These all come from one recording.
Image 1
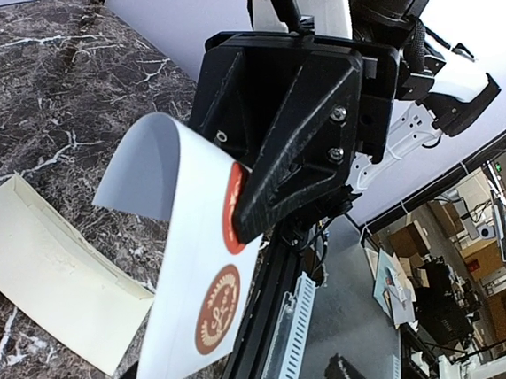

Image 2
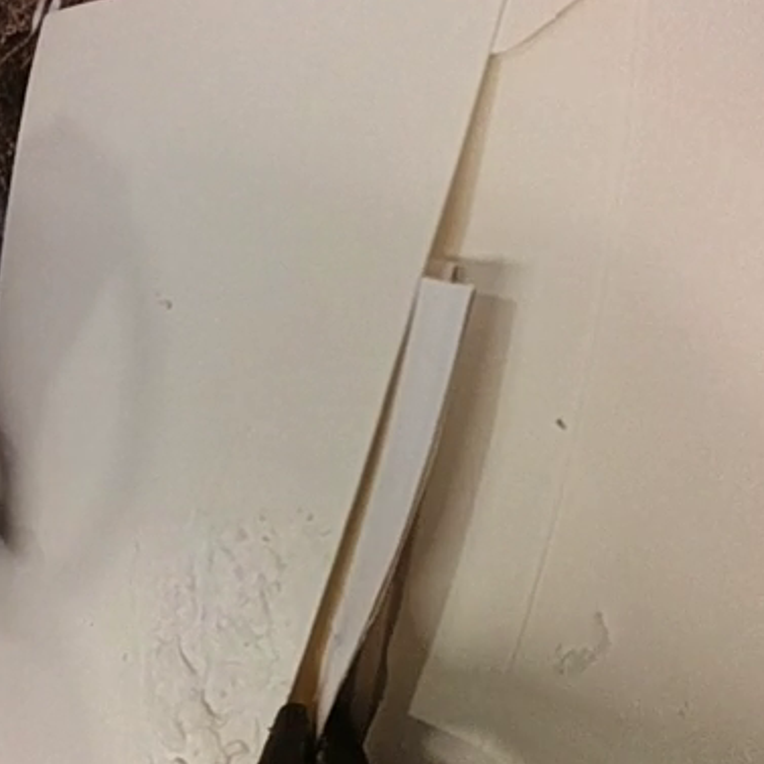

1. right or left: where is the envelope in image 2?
Right.
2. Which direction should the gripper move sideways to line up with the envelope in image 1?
Left.
